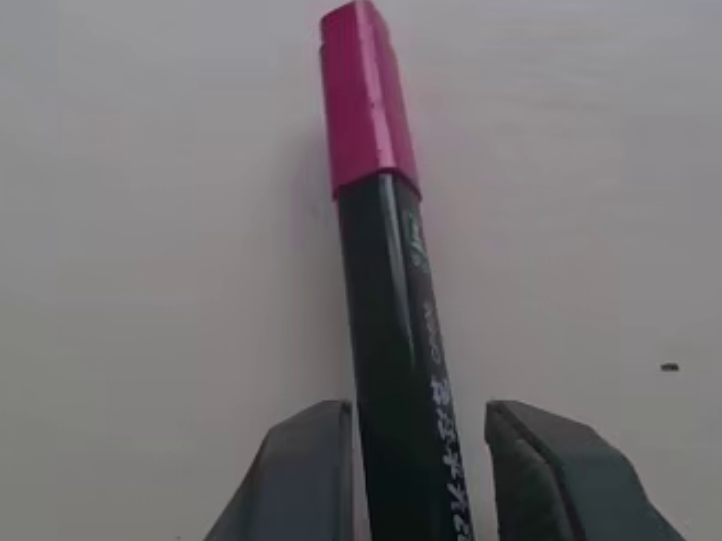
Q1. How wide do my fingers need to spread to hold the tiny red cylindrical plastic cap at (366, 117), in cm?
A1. about 1.1 centimeters

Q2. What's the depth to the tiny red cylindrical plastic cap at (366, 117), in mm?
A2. about 115 millimeters

